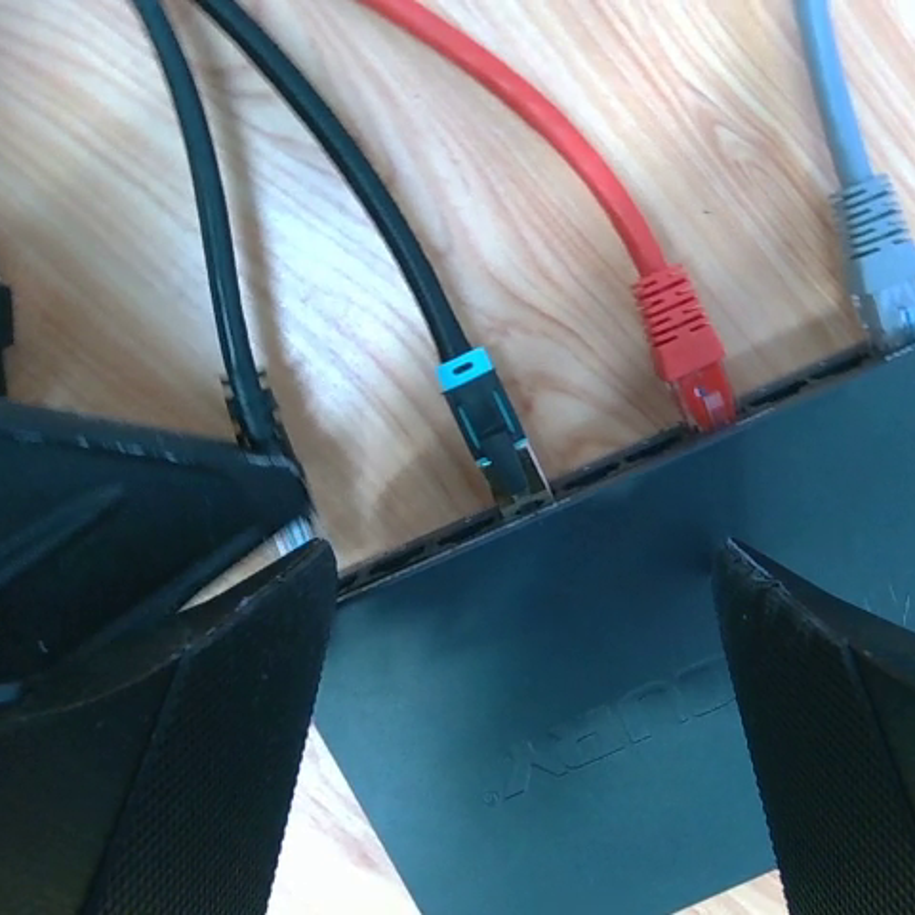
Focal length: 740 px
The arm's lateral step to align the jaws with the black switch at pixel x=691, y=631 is 3.5 cm right.
